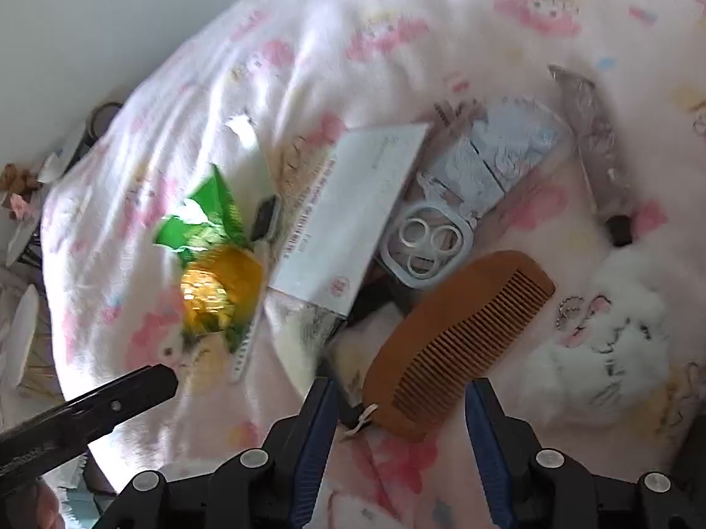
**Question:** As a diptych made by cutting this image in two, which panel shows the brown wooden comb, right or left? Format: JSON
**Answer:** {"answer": "right"}

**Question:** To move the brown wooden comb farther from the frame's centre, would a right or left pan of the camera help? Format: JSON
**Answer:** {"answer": "left"}

